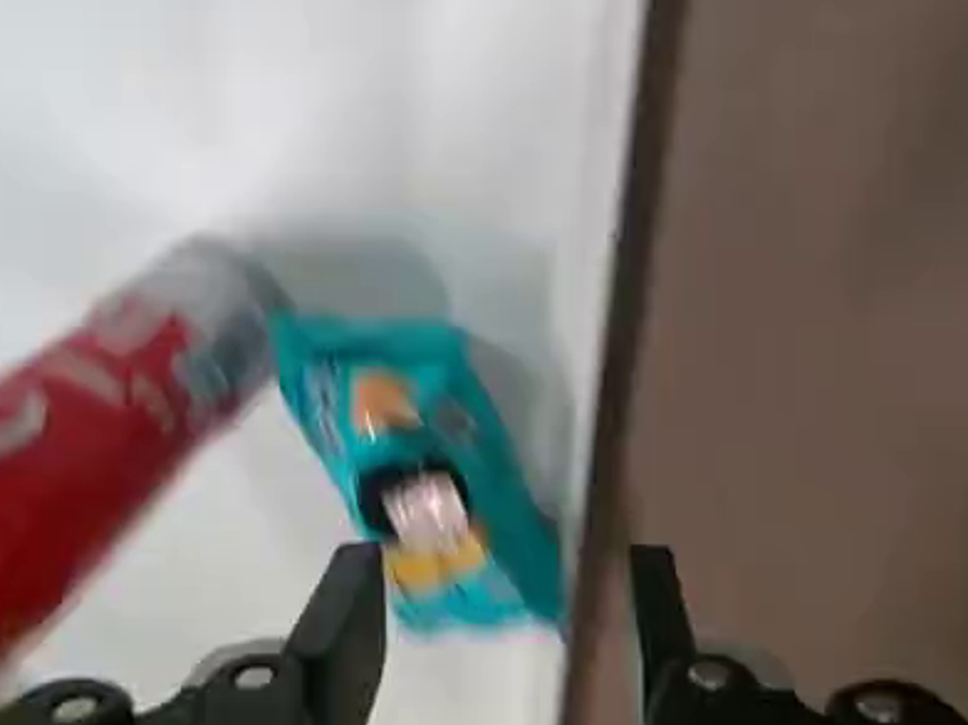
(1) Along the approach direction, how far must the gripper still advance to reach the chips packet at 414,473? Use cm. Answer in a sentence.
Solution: The forward distance from the fingertips along the gripper's pointing direction to the chips packet at 414,473 is 8.9 cm.
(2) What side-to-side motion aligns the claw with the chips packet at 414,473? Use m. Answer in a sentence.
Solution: I need to move sideways to line up with the chips packet at 414,473, and the move is 0.029 m left.
